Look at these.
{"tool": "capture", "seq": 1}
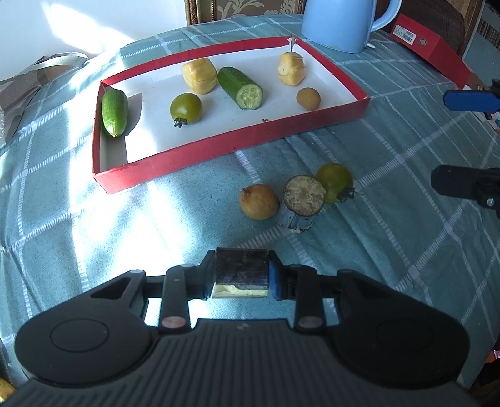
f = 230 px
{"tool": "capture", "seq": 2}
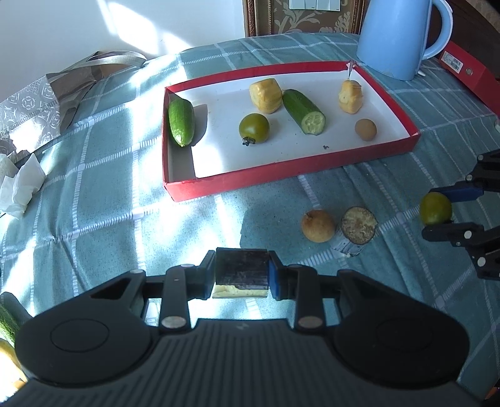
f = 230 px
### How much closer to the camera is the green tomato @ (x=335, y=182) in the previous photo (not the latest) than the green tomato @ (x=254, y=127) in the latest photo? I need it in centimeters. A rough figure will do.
6

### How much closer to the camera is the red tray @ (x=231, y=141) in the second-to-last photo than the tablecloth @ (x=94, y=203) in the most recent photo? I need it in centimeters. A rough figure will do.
3

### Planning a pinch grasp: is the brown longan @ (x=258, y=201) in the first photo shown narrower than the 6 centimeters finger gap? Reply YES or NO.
YES

